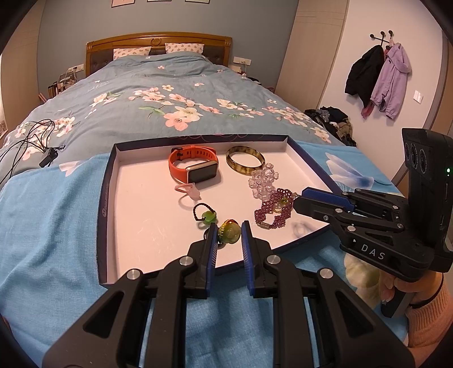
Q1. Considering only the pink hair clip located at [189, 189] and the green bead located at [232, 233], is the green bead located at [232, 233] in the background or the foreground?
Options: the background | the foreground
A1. the foreground

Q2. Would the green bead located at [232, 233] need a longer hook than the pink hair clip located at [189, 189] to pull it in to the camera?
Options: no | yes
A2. no

